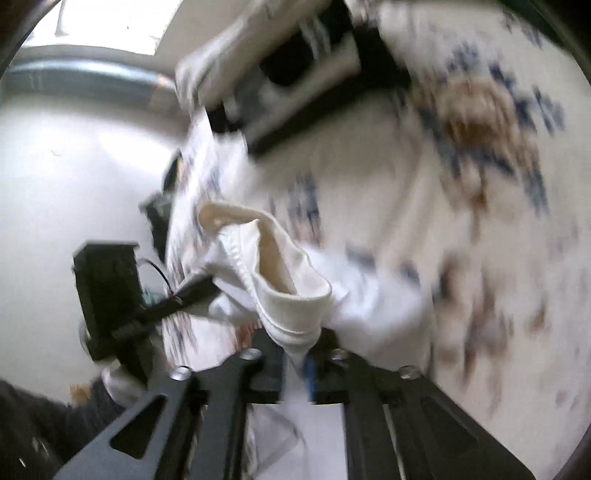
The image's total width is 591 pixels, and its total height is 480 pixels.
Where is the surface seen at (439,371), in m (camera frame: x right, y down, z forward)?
(0.136, 0.115, 0.165)

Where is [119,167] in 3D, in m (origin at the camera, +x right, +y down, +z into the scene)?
(-1.602, -0.749, 1.489)

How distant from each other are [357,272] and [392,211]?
0.256 ft

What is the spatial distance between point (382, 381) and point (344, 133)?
11.82 inches

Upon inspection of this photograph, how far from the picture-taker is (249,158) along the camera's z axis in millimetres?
445

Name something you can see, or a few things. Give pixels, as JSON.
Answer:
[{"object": "white garment", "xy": [288, 281]}]

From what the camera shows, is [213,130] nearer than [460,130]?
No

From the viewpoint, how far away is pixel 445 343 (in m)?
0.167

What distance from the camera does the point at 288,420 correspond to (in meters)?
0.276

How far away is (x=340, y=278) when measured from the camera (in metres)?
0.263

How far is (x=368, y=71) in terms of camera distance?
212 mm

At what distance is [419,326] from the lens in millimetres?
190

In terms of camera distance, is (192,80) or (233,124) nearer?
(192,80)

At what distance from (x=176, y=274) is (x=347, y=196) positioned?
66.4 cm

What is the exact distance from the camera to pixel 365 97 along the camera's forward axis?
255 millimetres

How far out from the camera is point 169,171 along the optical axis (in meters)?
1.571

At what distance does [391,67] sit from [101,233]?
2157 millimetres
